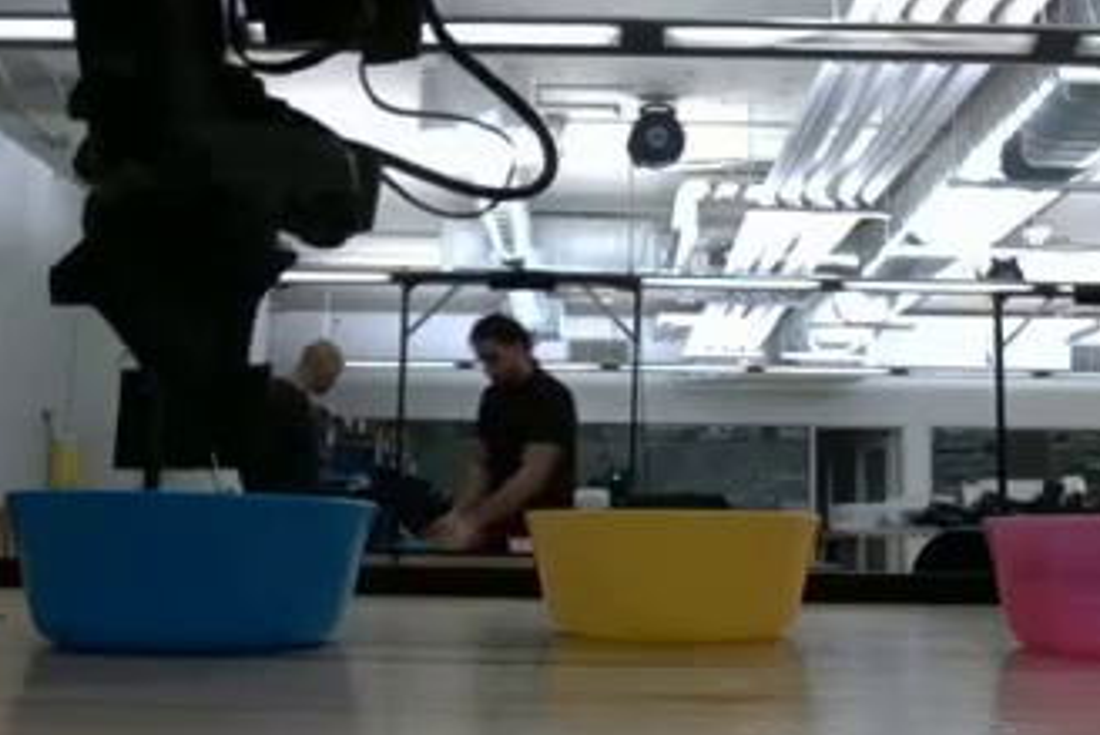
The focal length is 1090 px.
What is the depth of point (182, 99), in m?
0.403
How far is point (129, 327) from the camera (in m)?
0.422
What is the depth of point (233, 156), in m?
0.344
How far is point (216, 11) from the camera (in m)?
0.421
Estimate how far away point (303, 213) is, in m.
0.465
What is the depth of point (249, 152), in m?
0.347
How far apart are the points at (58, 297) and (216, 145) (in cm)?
16.2
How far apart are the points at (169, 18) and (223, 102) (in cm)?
3.4
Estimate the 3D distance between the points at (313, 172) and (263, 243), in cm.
5.7
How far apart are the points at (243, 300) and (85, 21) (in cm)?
11.6
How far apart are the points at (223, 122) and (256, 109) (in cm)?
8.6
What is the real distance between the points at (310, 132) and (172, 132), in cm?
7.2
